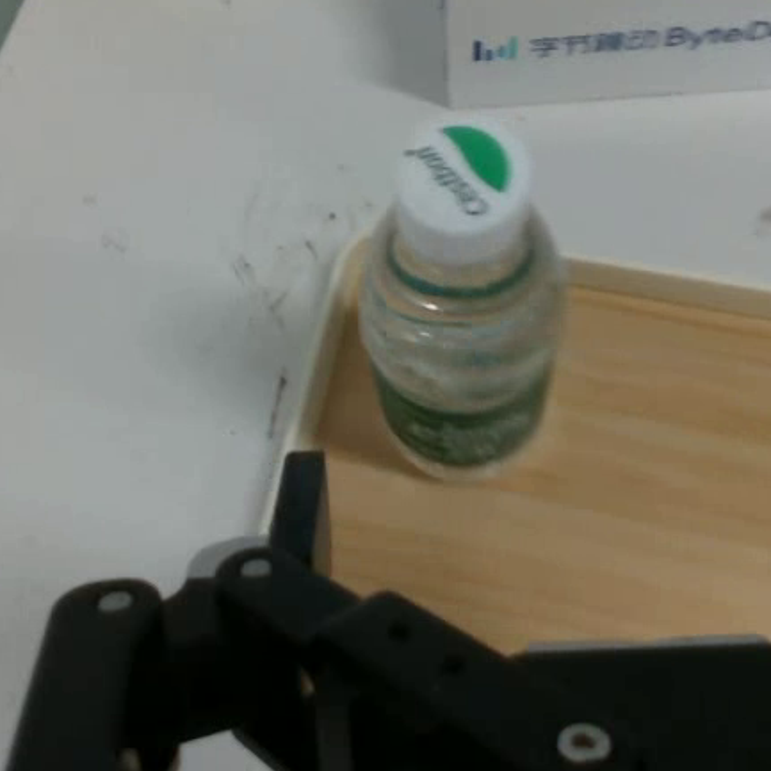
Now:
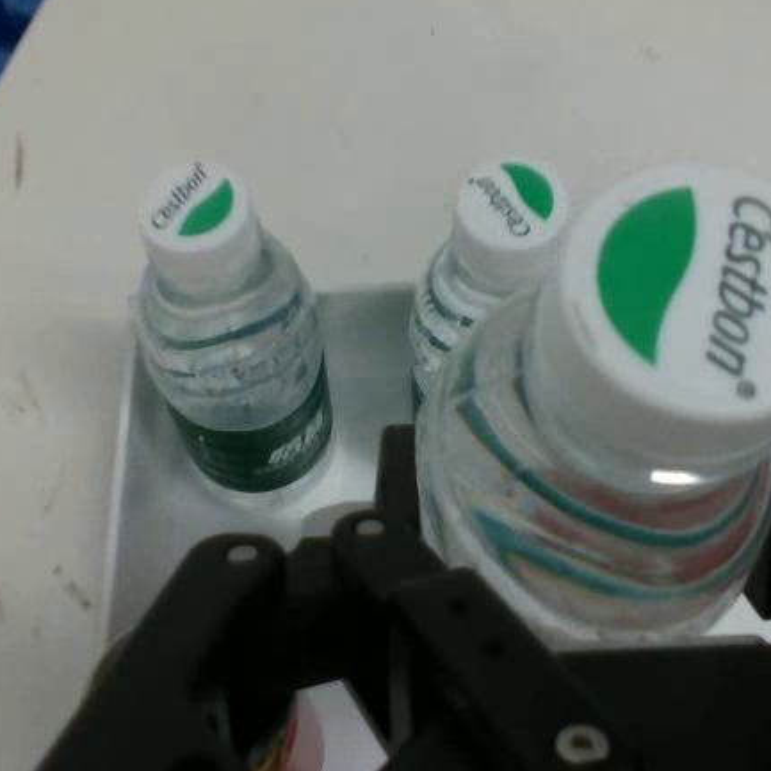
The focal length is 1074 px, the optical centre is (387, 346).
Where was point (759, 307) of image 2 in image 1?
out of view
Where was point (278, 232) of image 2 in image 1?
out of view
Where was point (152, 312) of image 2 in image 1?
out of view
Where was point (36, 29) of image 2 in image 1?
out of view
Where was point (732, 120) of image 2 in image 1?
out of view
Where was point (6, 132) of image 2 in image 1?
out of view
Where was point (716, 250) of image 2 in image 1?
out of view
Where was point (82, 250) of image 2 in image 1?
out of view
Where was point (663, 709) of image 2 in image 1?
on the gripper
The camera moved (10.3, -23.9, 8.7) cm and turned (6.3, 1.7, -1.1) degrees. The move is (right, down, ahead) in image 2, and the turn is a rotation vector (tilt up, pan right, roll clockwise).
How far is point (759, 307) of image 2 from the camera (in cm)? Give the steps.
Same point in image 1: out of view, so can't triangulate
Estimated depth ≈ 12.5 cm
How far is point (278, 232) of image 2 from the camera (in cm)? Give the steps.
Same point in image 1: out of view, so can't triangulate
Estimated depth ≈ 51.7 cm
